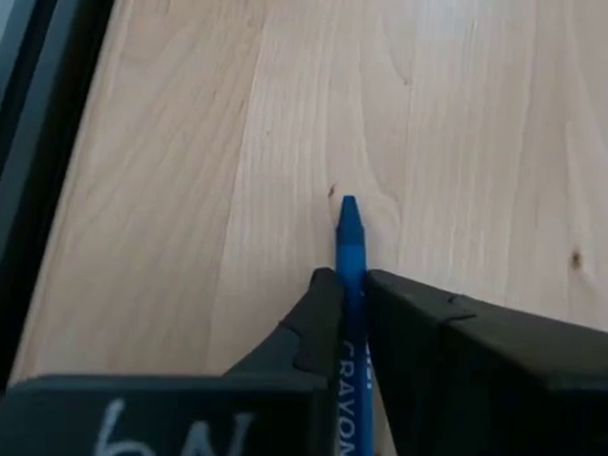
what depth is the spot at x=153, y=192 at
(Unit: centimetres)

10 cm

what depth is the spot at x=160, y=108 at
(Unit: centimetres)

11 cm

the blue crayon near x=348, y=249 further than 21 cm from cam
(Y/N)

N

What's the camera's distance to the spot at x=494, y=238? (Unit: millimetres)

101 mm

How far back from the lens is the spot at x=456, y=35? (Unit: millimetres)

113 mm

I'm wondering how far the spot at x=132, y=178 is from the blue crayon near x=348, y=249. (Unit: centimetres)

6 cm

